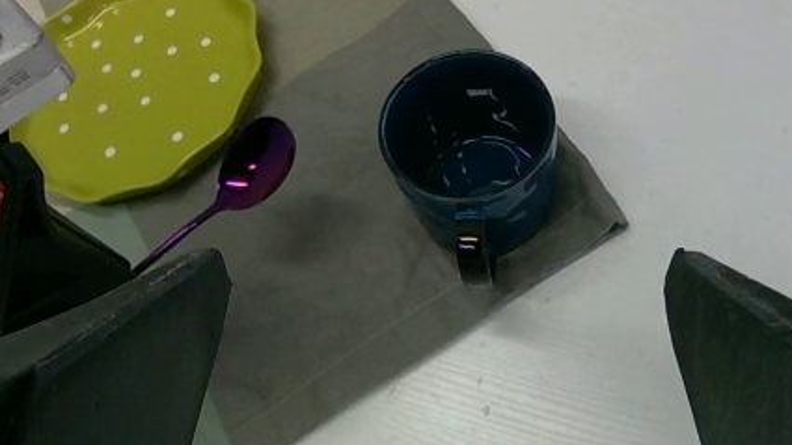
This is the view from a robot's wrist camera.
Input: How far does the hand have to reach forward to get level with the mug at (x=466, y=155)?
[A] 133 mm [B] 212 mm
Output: B
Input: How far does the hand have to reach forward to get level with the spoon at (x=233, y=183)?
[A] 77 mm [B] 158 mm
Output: B
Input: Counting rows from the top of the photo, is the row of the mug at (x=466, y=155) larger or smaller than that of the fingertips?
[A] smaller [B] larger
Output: A
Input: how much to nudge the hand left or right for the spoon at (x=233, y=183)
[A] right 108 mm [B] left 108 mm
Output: B
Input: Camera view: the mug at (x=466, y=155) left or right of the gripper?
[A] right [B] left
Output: A
